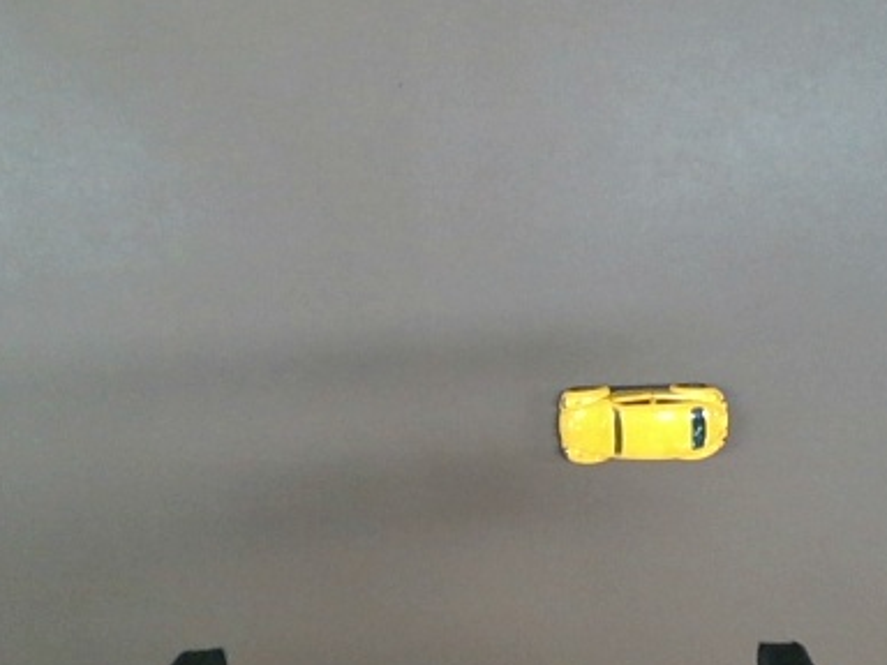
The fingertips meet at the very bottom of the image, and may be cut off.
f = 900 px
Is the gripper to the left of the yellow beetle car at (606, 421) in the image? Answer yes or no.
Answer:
Yes.
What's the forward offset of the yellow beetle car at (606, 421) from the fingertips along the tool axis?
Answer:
39.5 cm.
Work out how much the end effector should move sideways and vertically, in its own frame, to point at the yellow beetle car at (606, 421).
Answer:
4.5 cm right / 4.3 cm down.
